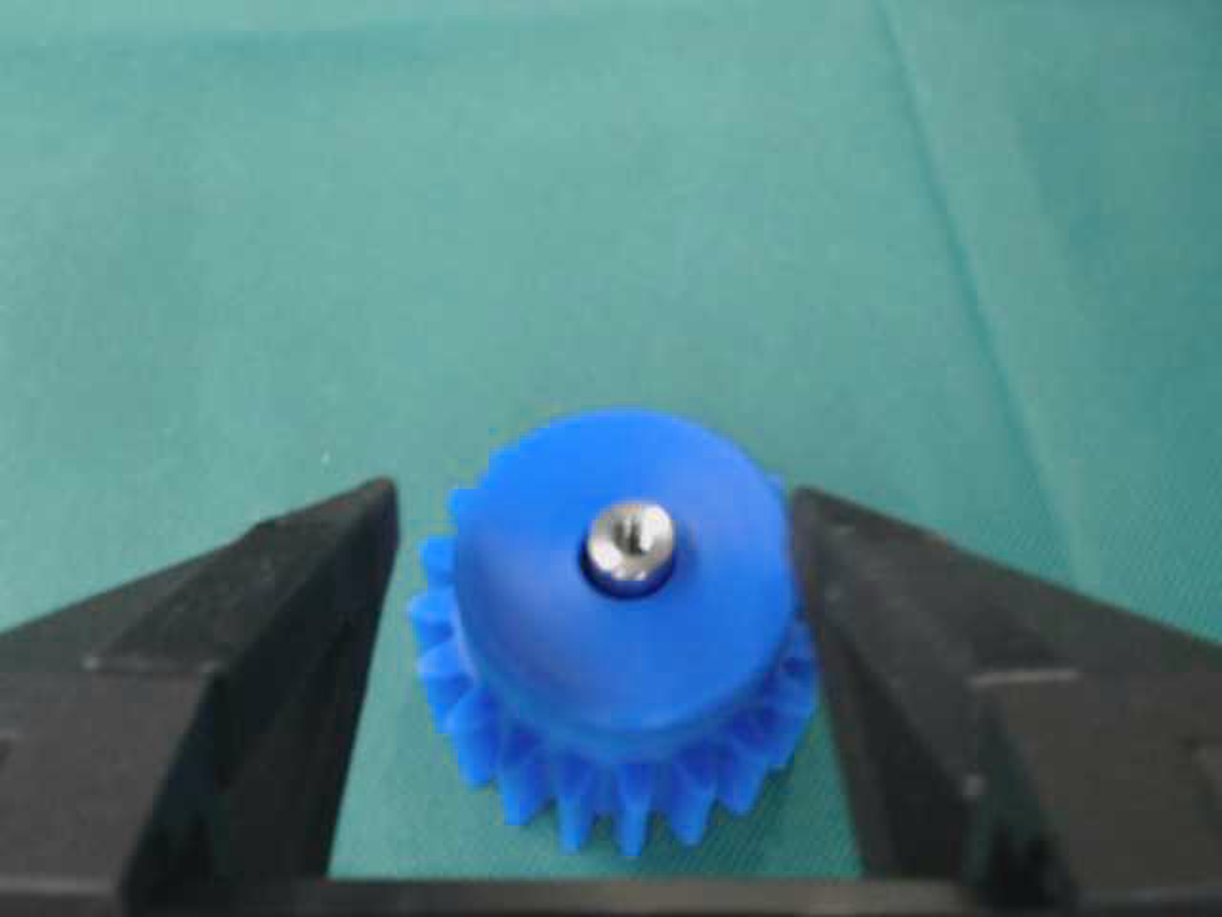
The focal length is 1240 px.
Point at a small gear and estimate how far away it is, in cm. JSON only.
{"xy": [611, 639], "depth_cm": 16.9}
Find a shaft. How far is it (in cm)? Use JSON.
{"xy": [627, 541], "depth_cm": 17.0}
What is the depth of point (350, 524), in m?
0.132
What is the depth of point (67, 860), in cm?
7.8
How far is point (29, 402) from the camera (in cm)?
23.7
